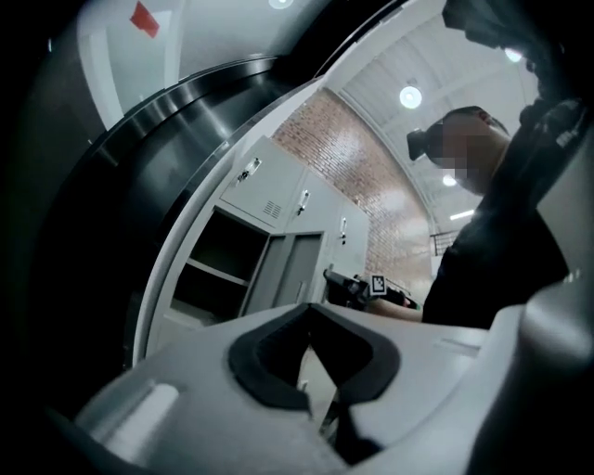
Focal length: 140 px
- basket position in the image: not found
- farther object (the surface at 377,205 | the door at 290,270): the surface at 377,205
- the surface at 209,166 depth value: 0.338 meters
